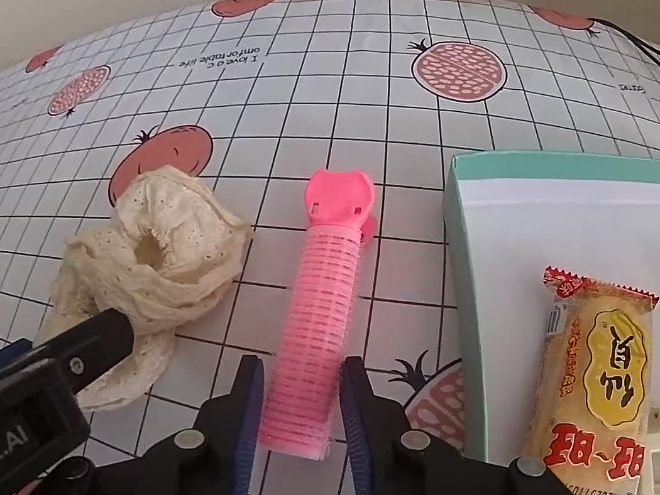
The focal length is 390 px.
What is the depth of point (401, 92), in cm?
21.0
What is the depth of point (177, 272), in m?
0.151
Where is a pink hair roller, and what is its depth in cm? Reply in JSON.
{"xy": [302, 396], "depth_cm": 12.5}
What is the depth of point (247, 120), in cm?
22.2
